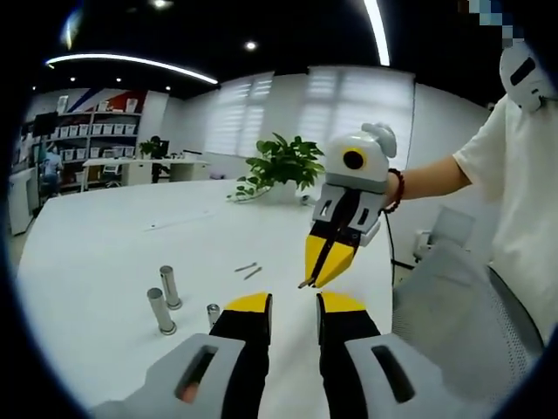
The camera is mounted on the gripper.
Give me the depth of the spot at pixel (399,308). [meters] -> roughly 0.282 m
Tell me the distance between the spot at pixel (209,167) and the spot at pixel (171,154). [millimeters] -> roughly 1044 mm
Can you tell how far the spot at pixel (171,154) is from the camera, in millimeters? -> roughly 3169 mm
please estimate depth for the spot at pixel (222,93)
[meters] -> roughly 3.489 m
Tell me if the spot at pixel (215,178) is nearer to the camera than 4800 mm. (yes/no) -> yes
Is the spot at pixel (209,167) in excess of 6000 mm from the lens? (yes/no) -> no
